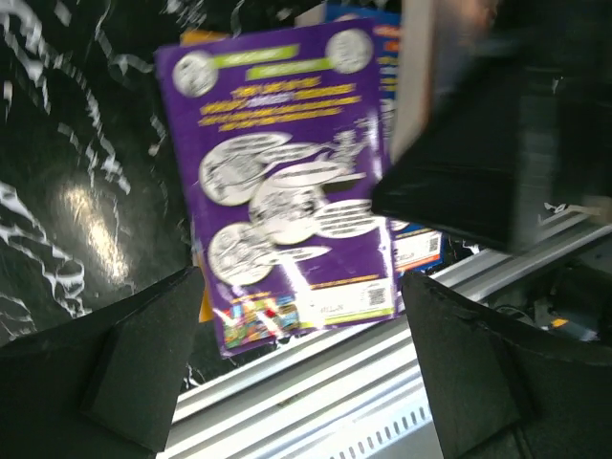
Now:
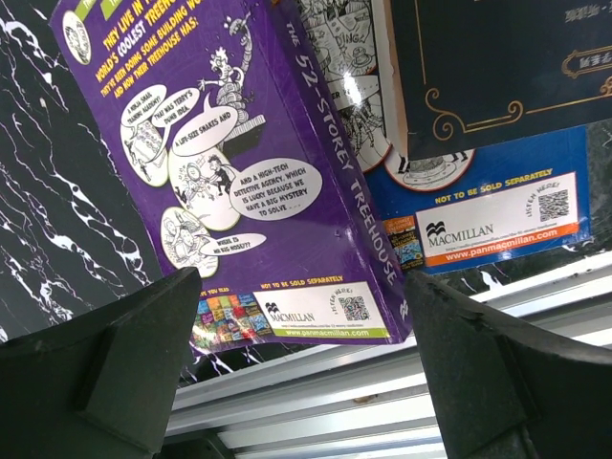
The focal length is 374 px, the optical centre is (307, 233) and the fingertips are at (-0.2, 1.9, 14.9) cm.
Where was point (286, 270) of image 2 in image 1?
[335, 273]
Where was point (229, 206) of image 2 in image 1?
[305, 226]
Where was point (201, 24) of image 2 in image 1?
[340, 114]
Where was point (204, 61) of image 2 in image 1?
[330, 134]
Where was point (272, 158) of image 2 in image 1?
[357, 199]
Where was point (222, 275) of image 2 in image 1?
[268, 282]
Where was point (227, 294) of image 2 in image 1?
[266, 297]
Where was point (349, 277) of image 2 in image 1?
[381, 275]
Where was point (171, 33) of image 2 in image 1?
[313, 110]
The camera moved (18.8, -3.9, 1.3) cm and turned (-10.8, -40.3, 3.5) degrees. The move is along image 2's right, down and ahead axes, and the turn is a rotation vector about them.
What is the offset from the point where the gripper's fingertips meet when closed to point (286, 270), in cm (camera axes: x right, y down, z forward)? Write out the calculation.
Match in image 1: (335, 273)
Lens distortion: small
Corrected for the turn = (335, 273) rotated by (10.8, 40.3, -3.5) degrees = (677, 187)
Shift in x = 677 - 286 = 391 px
Pixels from centre = 677 - 307 = 370 px
Depth = (focal length · move right - pixels from centre · move ahead) / shift = (374 · 18.8 - 370 · 1.3) / 391 = (7031.2 - 481) / 391 = 6550.2 / 391 = 16.8 cm
Right of the camera = (x - centre x) · depth / focal length = (286 - 307) · 16.8 / 374 = -0.9 cm
Down from the camera = (y - centre y) · depth / focal length = (270 - 233) · 16.8 / 374 = 1.7 cm
From the fingertips = (right, down, depth) - fingertips = (-0.9, 1.7, 16.8) - (-0.2, 1.9, 14.9) = (-0.7, -0.2, 1.9) cm
Between the fingers? maybe
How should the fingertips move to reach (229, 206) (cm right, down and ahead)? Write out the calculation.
Match in image 1: (305, 226)
Lens distortion: small
Corrected for the turn = (305, 226) rotated by (10.8, 40.3, -3.5) degrees = (623, 127)
Shift in x = 623 - 229 = 394 px
Pixels from centre = 623 - 307 = 316 px
Depth = (focal length · move right - pixels from centre · move ahead) / shift = (374 · 18.8 - 316 · 1.3) / 394 = (7031.2 - 410.8) / 394 = 6620.4 / 394 = 16.8 cm
Right of the camera = (x - centre x) · depth / focal length = (229 - 307) · 16.8 / 374 = -3.5 cm
Down from the camera = (y - centre y) · depth / focal length = (206 - 233) · 16.8 / 374 = -1.2 cm
From the fingertips = (right, down, depth) - fingertips = (-3.5, -1.2, 16.8) - (-0.2, 1.9, 14.9) = (-3.3, -3.1, 1.9) cm
Between the fingers? no
